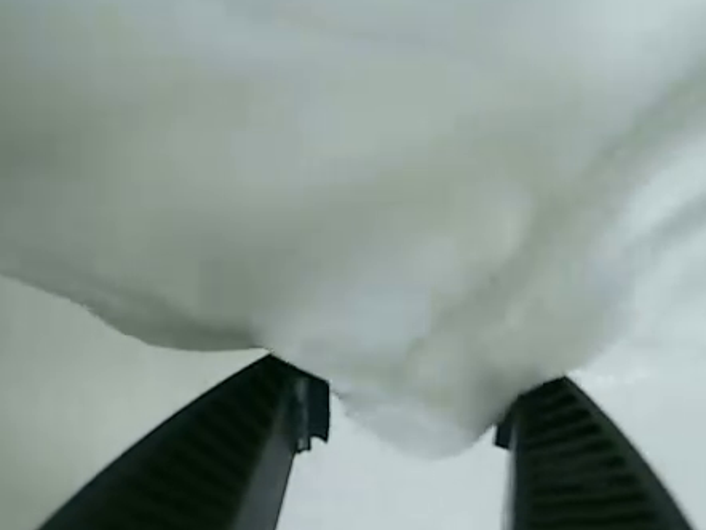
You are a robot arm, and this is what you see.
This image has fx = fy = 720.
The distance between the lens and the surface at column 297, row 347 is 5.3 inches.
The camera sees the surface at column 356, row 439 at a depth of 6.1 inches.
The surface at column 620, row 34 appears at a camera distance of 4.3 inches.
